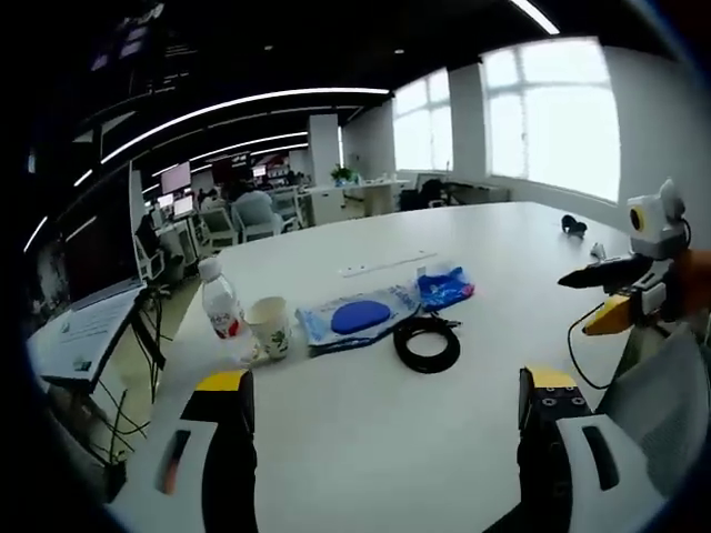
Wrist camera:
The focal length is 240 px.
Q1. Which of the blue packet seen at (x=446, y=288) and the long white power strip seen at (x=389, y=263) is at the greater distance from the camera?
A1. The long white power strip

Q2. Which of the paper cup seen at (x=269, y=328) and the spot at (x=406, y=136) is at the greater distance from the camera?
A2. The spot at (x=406, y=136)

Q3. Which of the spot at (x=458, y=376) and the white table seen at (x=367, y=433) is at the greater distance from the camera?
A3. The spot at (x=458, y=376)

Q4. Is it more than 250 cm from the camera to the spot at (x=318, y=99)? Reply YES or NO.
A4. YES

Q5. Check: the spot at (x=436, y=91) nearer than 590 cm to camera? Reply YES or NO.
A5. YES

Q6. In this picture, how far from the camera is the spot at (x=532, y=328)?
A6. 14.0 in

